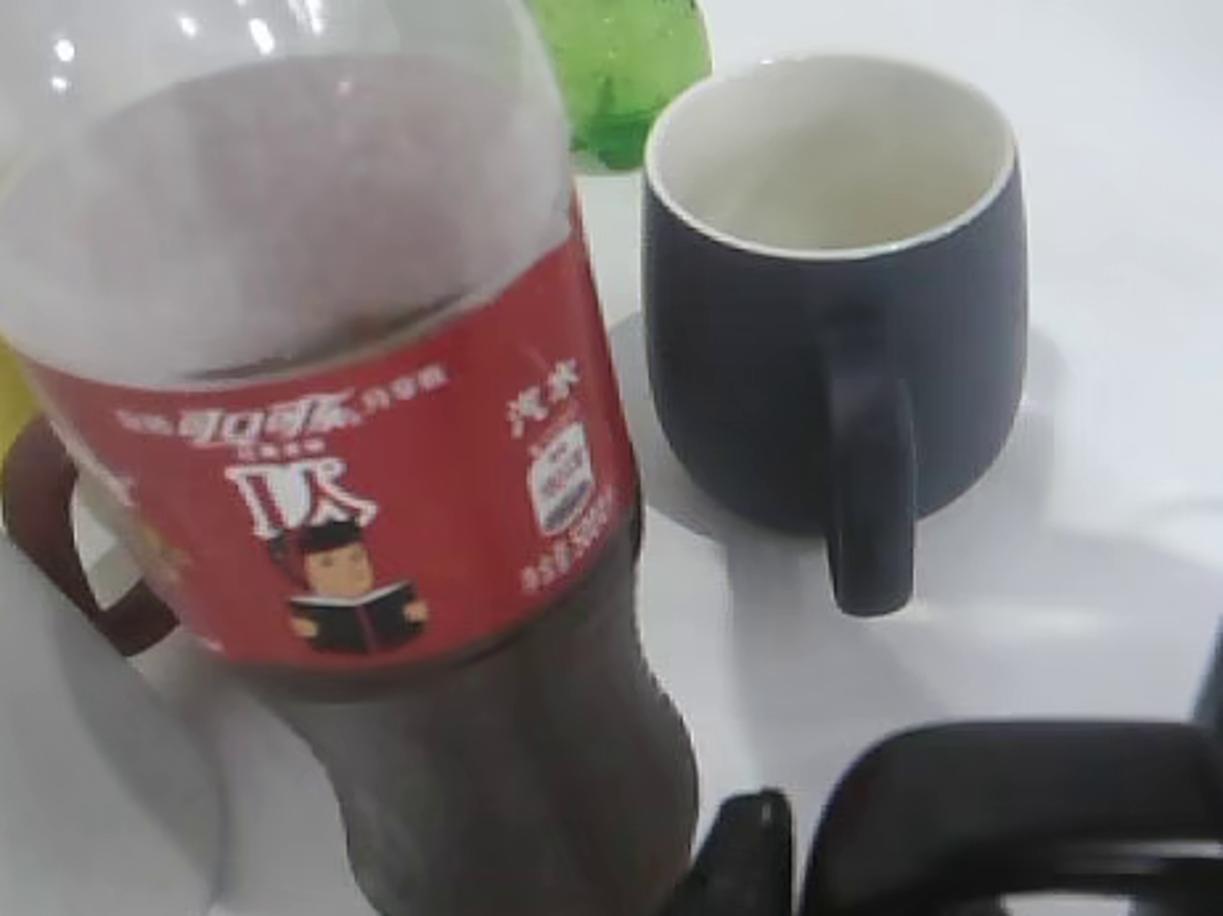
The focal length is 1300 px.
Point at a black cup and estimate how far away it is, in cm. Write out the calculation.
Pixel: (774, 186)
Endpoints: (649, 336), (1025, 336)
Span in the image = 1025 − 649 = 376 px
Real span ≈ 8.5 cm
Distance from the camera = focal length × real span ÷ span in the image = 1300 × 8.5 ÷ 376 = 29.4 cm
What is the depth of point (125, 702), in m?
0.236
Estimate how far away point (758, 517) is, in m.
0.304
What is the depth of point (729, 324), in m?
0.268
